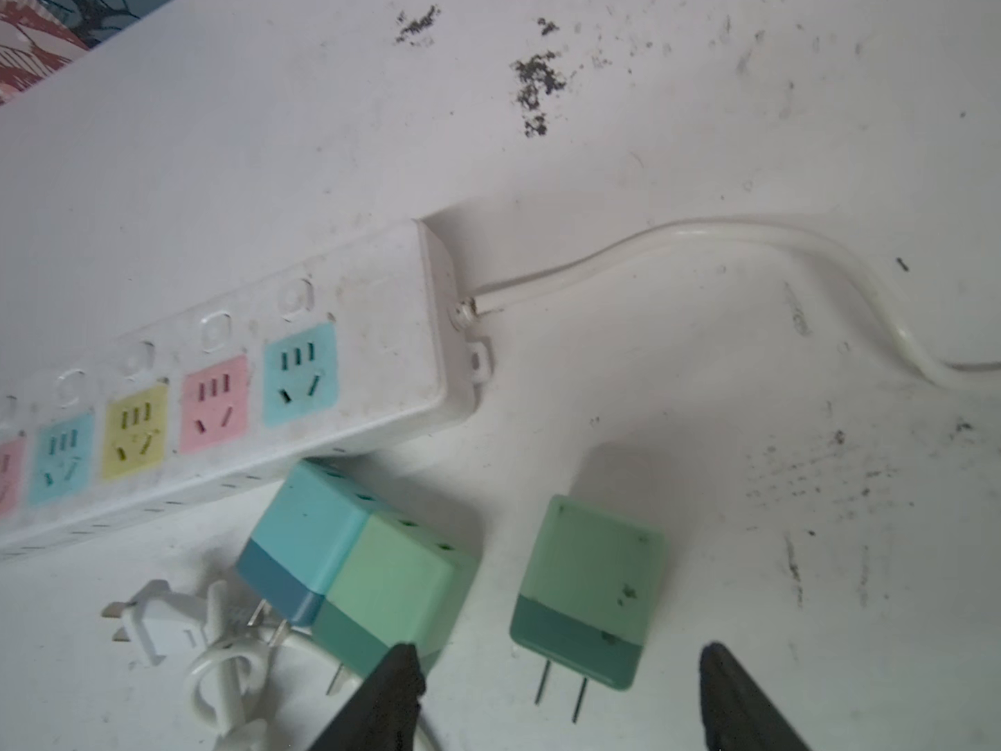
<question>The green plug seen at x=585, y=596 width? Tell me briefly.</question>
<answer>Something like 4.1 centimetres.</answer>
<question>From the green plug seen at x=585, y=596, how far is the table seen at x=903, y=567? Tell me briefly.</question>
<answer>Just about 10.0 centimetres.</answer>
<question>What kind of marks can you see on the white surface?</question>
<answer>It has dark, scattered scuffs and speckled stains.</answer>
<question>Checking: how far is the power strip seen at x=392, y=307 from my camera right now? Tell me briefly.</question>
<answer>Close to 18.2 centimetres.</answer>
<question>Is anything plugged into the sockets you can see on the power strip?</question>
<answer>No, the sockets I can see on the power strip are all empty.</answer>
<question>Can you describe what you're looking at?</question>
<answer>I see a white power strip with colorful sockets on a scuffed white surface, next to blue and green plug-in adapters and a white cord with a plug.</answer>
